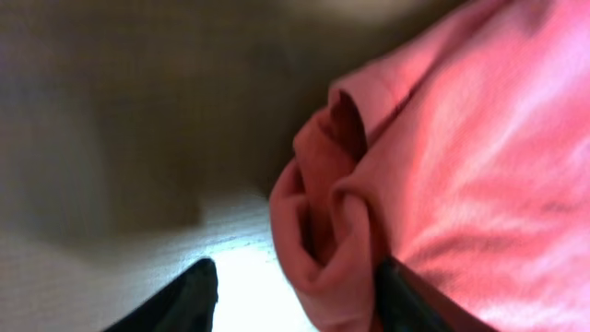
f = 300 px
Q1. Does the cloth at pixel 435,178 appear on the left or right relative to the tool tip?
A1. right

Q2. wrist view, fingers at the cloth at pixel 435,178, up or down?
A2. up

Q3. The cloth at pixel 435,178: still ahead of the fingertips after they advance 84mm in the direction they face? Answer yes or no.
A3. no

